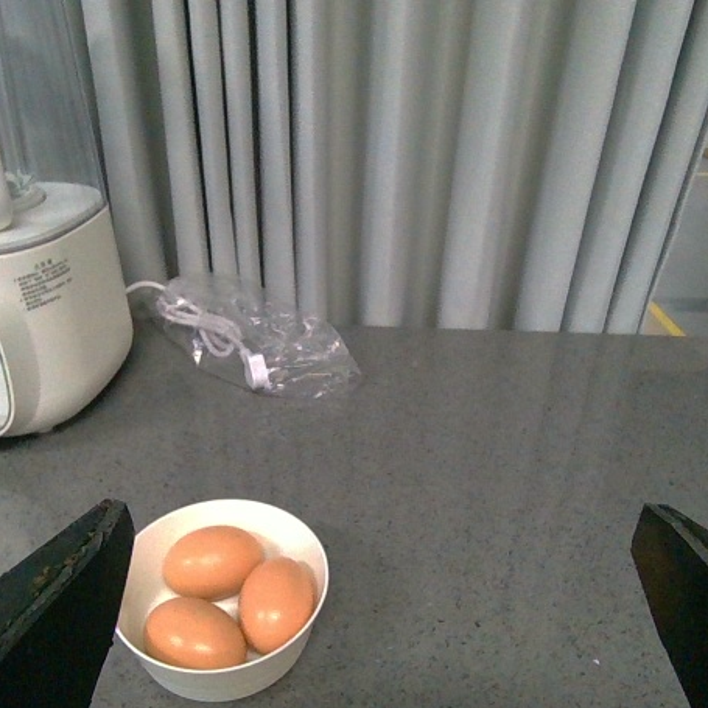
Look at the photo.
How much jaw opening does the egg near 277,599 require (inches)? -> 1.6 in
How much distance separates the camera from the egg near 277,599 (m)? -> 0.330 m from the camera.
